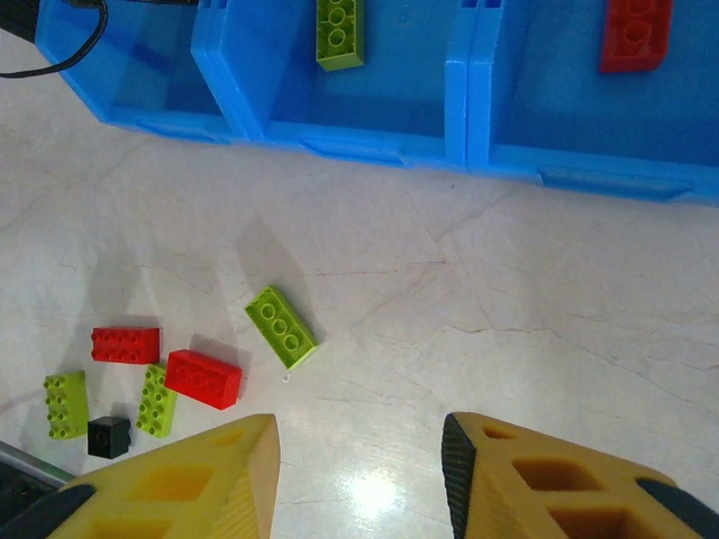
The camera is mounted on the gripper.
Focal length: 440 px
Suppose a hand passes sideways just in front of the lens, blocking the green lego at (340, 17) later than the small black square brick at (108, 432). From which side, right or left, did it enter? left
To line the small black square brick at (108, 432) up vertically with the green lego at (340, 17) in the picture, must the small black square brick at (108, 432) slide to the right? yes
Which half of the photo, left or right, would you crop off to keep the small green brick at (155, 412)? right
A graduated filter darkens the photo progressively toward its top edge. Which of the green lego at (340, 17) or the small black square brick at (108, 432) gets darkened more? the green lego
